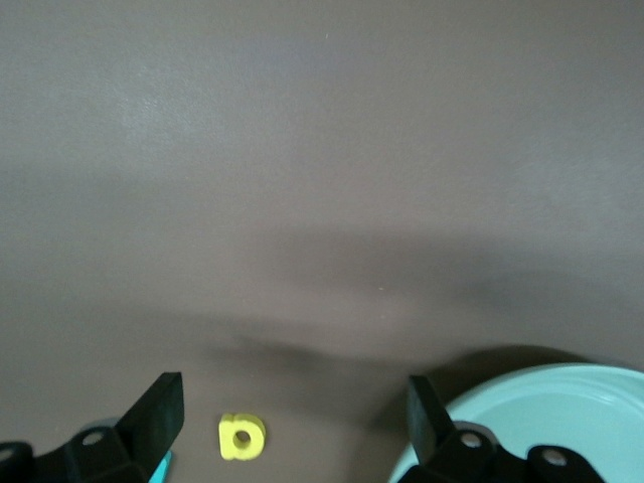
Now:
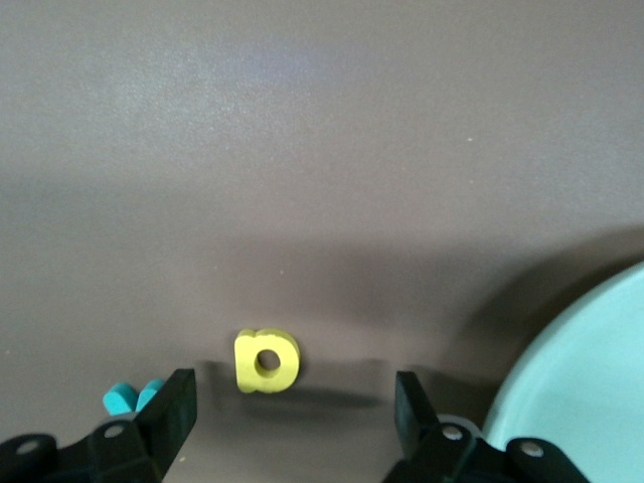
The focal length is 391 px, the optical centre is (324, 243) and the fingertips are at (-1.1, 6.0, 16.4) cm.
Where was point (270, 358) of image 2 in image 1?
[244, 434]
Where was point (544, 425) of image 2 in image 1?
out of view
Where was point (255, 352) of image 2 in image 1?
[233, 432]
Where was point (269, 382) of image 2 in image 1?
[243, 453]
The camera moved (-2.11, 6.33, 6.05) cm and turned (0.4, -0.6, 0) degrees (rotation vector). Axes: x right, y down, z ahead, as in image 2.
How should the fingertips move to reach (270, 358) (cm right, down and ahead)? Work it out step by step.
In image 1: (244, 434)
Lens distortion: small
Corrected for the turn = (244, 434) rotated by (-0.4, 0.6, 0) degrees = (248, 437)
Parallax in y = 437 - 358 = 79 px
Pixels from centre = 437 - 243 = 194 px
Depth = (focal length * move down - pixels from centre * move ahead) / parallax = (391 * 6.33 - 194 * 6.05) / 79 = (2475.03 - 1173.7) / 79 = 1301.33 / 79 = 16.5 cm
Right of the camera = (x - centre x) * depth / focal length = (270 - 324) * 16.5 / 391 = -2.3 cm
Down from the camera = (y - centre y) * depth / focal length = (358 - 243) * 16.5 / 391 = 4.9 cm
Offset = (right, down, depth) - fingertips = (-2.3, 4.9, 16.5) - (-1.1, 6.0, 16.4) = (-1.2, -1.1, 0.1) cm
Between the fingers? maybe
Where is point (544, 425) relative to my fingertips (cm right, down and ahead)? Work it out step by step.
In image 1: out of view, so can't triangulate
Estimated depth ~ 15.2 cm
Right of the camera ~ 8.7 cm
Down from the camera ~ 7.2 cm
Offset = (right, down, depth) - fingertips = (8.7, 7.2, 15.2) - (-1.1, 6.0, 16.4) = (9.8, 1.2, -1.2) cm
Between the fingers? no
